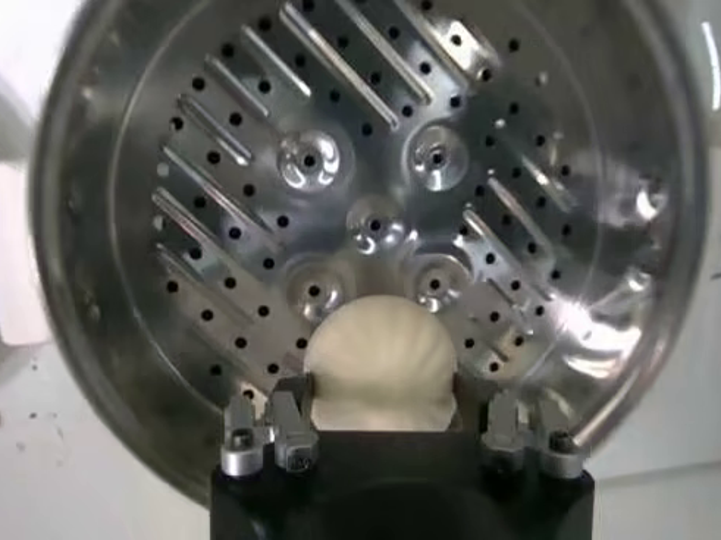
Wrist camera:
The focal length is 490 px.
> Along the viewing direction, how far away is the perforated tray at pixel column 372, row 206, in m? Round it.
0.27 m
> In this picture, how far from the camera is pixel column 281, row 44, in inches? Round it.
10 in
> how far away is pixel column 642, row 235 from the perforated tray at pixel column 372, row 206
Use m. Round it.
0.15 m
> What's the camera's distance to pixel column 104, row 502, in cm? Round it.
44 cm
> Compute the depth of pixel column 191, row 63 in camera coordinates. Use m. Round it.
0.24 m
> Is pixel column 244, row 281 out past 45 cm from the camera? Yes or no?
No
